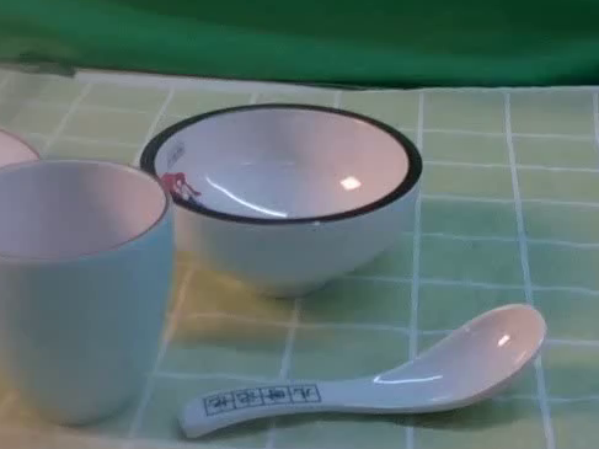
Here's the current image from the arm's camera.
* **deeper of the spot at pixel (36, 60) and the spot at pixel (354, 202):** the spot at pixel (36, 60)
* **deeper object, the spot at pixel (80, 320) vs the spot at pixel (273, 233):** the spot at pixel (273, 233)
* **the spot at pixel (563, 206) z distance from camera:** 53 cm
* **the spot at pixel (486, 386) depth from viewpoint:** 38 cm
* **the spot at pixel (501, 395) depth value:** 40 cm
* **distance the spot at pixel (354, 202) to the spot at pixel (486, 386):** 12 cm
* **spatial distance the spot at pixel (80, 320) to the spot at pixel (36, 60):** 37 cm
